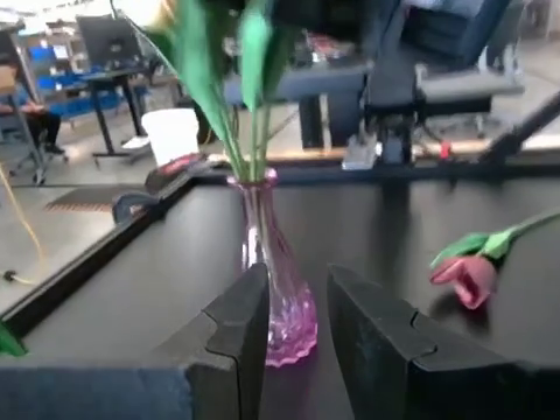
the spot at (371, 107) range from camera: 572 mm
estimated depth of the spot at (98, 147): 4618 mm
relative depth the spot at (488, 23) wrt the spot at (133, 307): -206 mm
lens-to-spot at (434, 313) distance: 325 mm
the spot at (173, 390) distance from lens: 34 mm
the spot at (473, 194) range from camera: 523 mm
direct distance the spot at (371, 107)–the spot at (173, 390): 582 mm
